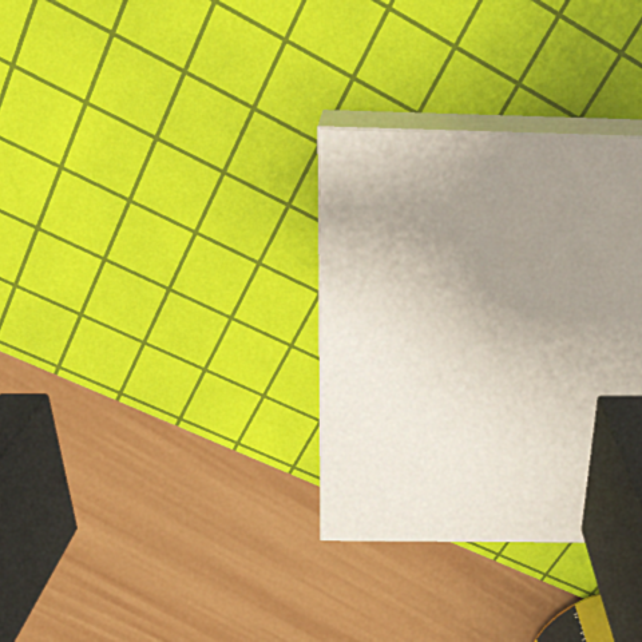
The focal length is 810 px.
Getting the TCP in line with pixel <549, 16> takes 5.3 cm right and 3.9 cm up.
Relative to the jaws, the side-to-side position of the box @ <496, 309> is 3.8 cm right.
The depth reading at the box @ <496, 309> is 24.9 cm.
